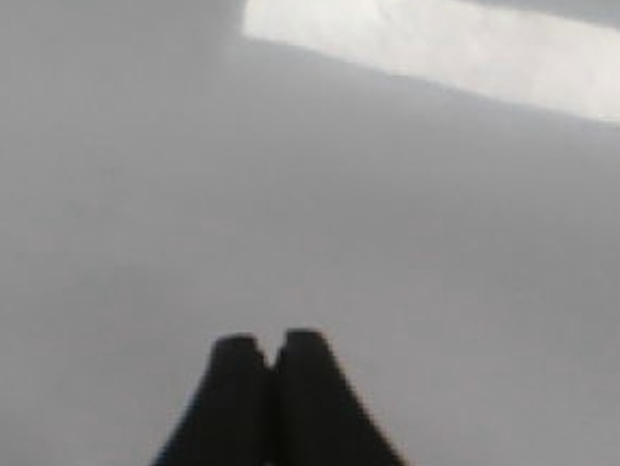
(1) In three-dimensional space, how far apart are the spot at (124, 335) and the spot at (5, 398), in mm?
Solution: Approximately 21 millimetres
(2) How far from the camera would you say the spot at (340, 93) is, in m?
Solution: Approximately 0.188 metres
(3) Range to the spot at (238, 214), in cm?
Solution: Approximately 18.2 centimetres
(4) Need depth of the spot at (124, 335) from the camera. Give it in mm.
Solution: Approximately 178 millimetres
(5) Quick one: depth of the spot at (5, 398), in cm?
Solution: Approximately 17.4 centimetres
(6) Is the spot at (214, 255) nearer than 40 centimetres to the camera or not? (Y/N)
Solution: Y
